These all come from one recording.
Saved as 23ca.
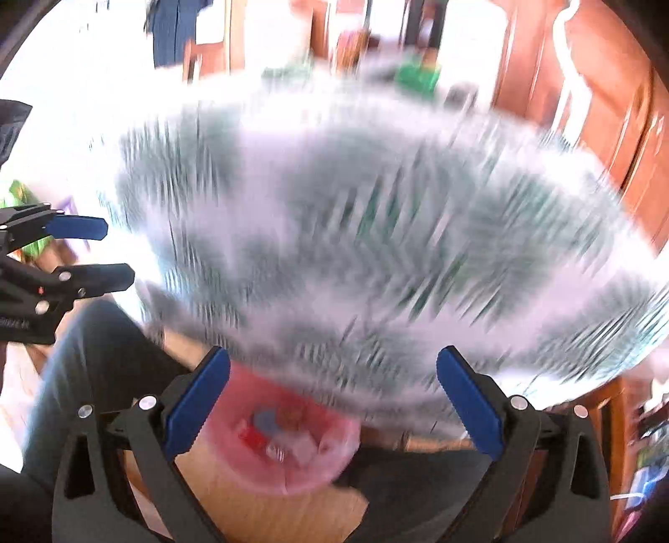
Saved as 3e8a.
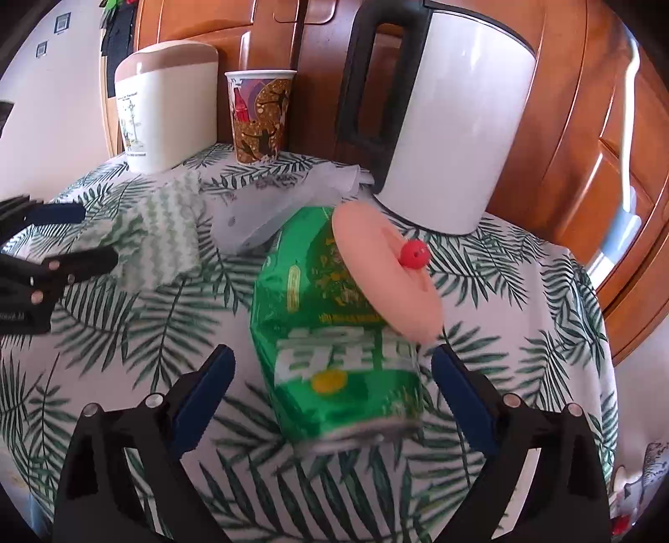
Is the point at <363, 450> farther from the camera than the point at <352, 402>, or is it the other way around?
The point at <363, 450>
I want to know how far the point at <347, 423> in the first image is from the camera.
16.8 inches
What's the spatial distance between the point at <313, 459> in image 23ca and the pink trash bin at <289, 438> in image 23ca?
4.7 inches
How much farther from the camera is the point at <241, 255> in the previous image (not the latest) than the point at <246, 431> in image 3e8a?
3.3 inches
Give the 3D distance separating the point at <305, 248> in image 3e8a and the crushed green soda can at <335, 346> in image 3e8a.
2.5 inches
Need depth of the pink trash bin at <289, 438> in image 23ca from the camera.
22.3 inches
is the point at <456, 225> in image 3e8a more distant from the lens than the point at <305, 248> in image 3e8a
Yep
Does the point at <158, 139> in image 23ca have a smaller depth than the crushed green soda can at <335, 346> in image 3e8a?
Nope
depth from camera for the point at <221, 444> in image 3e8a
3.9 inches
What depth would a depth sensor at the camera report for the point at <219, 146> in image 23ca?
5.1 inches
